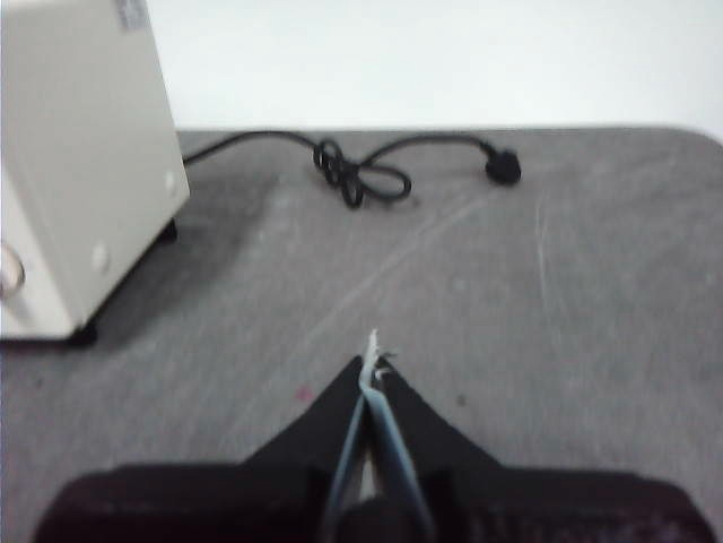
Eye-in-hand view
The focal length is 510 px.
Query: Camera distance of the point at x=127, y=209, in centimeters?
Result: 35.2 cm
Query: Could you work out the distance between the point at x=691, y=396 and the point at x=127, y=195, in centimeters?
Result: 37.3 cm
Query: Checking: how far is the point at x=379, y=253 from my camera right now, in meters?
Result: 0.425 m
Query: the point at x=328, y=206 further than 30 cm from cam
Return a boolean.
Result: true
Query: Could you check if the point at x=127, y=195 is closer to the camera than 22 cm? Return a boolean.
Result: false
